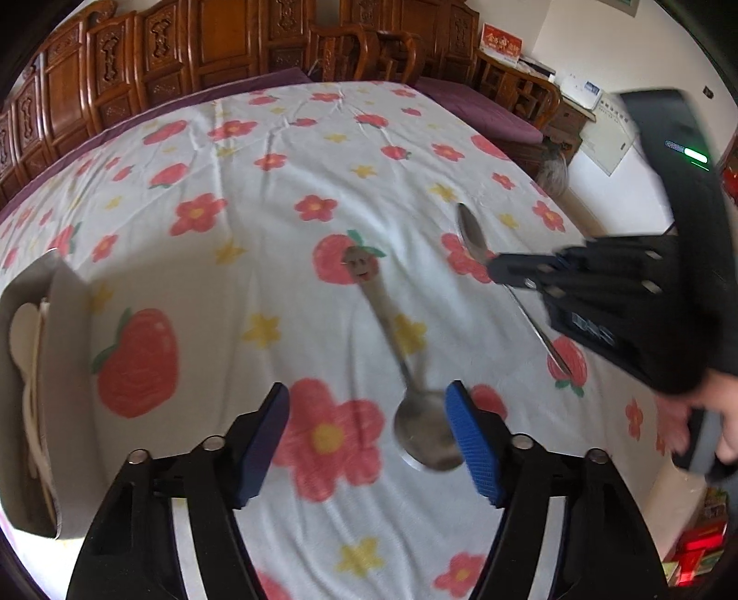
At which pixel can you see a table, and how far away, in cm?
(322, 153), 27.3 cm

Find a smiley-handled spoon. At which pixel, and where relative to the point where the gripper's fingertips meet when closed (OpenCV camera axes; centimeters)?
[396,341], offset (1.8, -1.7, 4.8)

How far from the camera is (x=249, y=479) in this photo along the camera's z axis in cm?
6.9

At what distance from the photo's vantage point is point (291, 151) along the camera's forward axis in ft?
0.878

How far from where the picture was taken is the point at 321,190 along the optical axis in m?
0.239

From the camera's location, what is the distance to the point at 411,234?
0.744 feet

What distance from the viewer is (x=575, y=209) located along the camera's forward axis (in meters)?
1.261

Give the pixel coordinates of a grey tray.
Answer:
[69,350]

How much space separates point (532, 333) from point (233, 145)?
0.370 meters

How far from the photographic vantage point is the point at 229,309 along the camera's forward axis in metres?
0.171

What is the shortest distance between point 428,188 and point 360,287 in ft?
0.479

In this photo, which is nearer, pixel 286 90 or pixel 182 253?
pixel 182 253

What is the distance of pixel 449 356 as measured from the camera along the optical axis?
0.179 meters

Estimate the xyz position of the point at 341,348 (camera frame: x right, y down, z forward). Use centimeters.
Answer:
(-1.6, 2.1, 17.1)

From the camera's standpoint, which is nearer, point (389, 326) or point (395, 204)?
point (389, 326)

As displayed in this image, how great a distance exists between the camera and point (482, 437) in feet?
0.259

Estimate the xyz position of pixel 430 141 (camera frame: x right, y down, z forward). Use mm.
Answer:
(84, -235, 327)

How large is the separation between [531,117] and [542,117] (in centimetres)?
6.3

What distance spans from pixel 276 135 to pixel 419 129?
0.658 feet

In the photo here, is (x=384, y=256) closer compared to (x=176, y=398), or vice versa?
(x=176, y=398)
